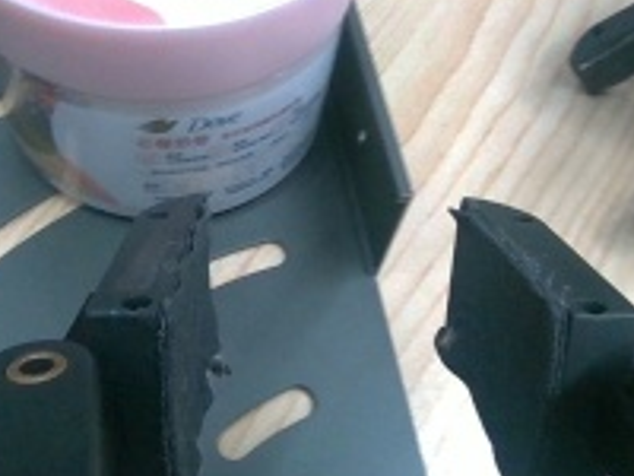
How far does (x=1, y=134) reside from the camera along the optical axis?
0.192 m

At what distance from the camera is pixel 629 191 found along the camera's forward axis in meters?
0.216

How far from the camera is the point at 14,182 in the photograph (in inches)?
7.28

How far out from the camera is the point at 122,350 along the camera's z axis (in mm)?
74

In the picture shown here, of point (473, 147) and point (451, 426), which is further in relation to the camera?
point (473, 147)

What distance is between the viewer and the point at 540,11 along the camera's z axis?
0.836 feet

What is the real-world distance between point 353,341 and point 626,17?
0.134 meters

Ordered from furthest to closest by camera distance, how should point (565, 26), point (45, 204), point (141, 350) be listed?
point (565, 26) > point (45, 204) > point (141, 350)

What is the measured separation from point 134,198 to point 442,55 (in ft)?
0.394

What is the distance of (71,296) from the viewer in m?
0.171

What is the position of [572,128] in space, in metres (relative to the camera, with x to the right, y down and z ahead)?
(0.082, -0.035, 0.227)

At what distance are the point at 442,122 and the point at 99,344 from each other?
0.166 meters

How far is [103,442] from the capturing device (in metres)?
0.061

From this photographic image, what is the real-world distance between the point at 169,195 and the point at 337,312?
0.052 meters

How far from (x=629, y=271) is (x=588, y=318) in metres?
0.139

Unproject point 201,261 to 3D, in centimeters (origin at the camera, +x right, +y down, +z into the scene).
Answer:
(-1.7, 0.3, 9.8)

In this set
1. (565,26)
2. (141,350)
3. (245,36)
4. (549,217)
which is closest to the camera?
(141,350)

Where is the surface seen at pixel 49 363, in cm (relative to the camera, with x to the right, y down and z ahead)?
(-2.8, 1.3, 7.1)

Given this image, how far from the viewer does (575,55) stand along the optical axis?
0.731ft

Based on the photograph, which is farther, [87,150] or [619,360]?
[87,150]

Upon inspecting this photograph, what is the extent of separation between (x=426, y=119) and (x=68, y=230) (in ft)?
0.374

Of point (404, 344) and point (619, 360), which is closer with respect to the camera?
point (619, 360)

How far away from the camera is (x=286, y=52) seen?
14.7 centimetres
